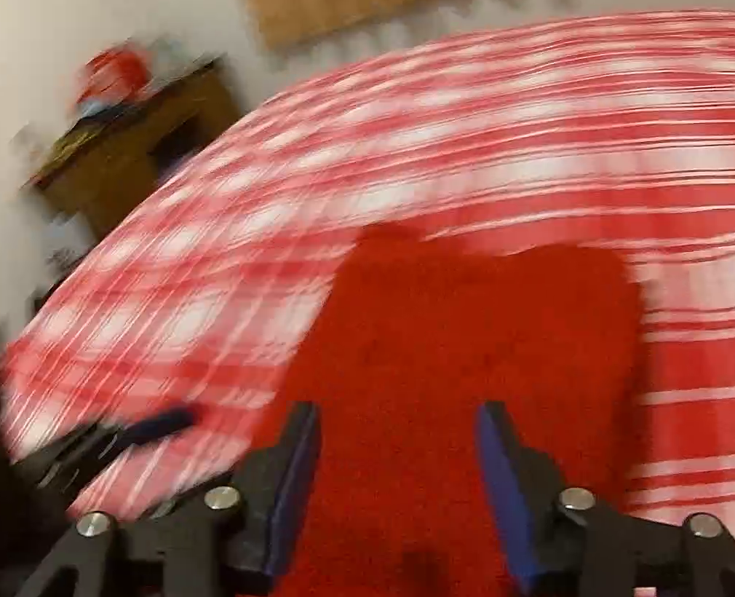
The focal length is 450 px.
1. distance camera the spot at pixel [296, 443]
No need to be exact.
10 centimetres.
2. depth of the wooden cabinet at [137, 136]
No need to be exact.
179 centimetres.
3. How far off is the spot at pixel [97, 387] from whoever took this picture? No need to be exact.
42 centimetres.
